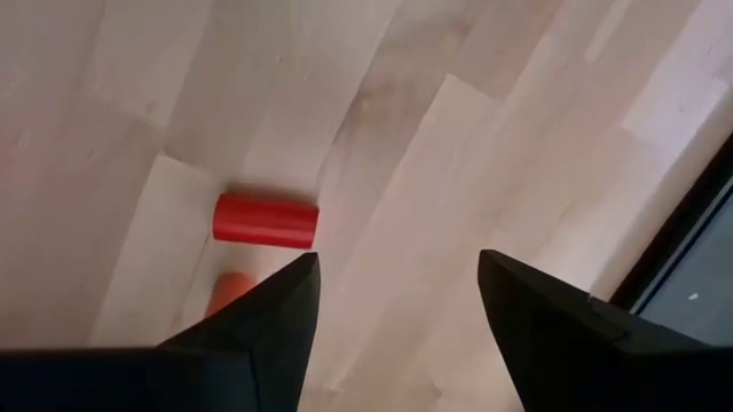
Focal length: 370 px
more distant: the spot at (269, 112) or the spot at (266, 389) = the spot at (269, 112)
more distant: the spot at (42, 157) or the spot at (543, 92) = the spot at (543, 92)
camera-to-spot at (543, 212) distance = 0.288 m
